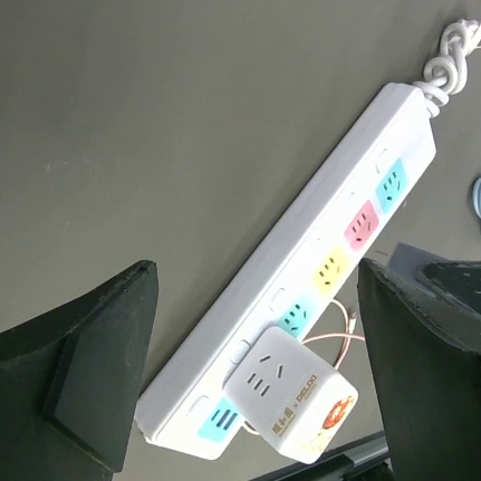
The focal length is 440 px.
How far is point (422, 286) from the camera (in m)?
0.266
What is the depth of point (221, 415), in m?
0.280
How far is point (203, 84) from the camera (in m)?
0.226
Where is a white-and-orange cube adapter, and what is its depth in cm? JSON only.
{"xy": [294, 397], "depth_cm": 24.4}
